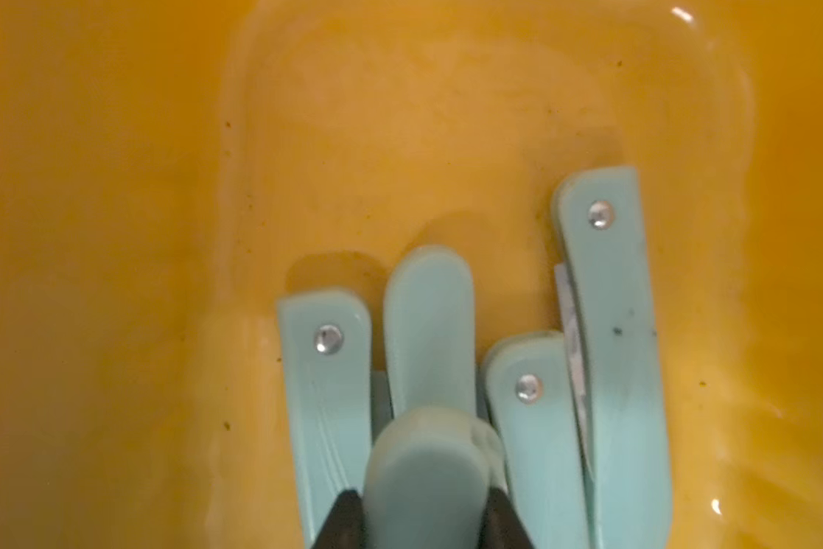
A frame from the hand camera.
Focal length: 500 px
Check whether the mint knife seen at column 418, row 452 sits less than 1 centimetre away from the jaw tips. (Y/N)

N

